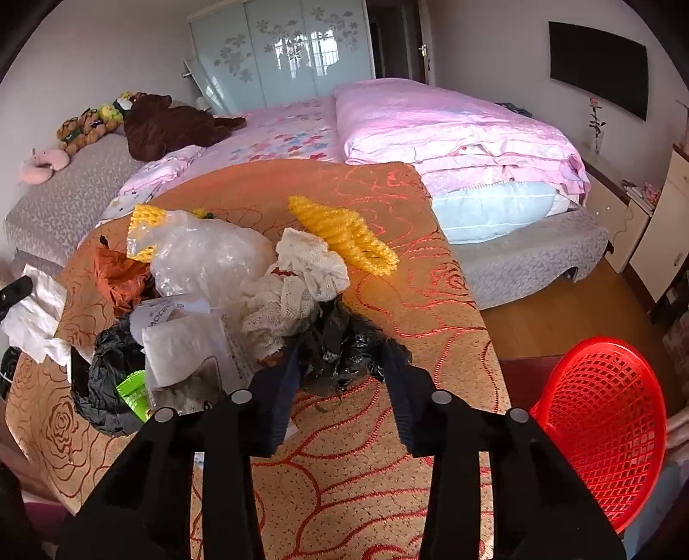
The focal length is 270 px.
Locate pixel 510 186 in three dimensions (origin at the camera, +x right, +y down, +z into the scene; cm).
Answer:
(47.1, -27.1, 59.7)

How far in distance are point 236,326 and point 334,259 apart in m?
0.06

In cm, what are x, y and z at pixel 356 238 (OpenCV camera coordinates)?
(0.9, -2.6, 15.3)

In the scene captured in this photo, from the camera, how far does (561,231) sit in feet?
2.13

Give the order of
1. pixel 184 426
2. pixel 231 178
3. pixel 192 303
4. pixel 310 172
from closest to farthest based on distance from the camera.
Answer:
pixel 184 426 < pixel 192 303 < pixel 310 172 < pixel 231 178

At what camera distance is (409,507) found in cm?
8.8

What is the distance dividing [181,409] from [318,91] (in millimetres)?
3700

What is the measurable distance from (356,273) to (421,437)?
13.9 centimetres

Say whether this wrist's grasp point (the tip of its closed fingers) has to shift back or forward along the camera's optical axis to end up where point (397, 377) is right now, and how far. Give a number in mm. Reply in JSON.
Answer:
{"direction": "back", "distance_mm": 37}

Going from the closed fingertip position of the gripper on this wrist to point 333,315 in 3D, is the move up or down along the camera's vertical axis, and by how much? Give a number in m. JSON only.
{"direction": "up", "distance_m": 0.021}

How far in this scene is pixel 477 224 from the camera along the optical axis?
2.162ft

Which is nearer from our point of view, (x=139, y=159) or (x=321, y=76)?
(x=139, y=159)

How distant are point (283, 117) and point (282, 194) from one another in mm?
1429

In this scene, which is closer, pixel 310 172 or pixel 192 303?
pixel 192 303

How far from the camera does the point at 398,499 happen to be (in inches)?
3.63

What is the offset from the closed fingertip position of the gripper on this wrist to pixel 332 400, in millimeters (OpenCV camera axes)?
(-6, 26, 4)

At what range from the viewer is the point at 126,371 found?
0.346 ft

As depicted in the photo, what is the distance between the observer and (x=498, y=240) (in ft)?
2.23

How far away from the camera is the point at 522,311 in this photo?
78.9cm

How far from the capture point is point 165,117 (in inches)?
40.35

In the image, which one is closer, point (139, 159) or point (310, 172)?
point (310, 172)

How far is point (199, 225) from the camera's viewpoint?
15.3 cm

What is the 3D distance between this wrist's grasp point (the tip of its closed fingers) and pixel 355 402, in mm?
27

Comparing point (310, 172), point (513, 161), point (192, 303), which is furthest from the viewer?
point (513, 161)

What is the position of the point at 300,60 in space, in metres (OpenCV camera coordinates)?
(-0.517, -2.805, 2.427)

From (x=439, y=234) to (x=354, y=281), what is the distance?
9.2 cm

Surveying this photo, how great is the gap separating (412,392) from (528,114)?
2.52m
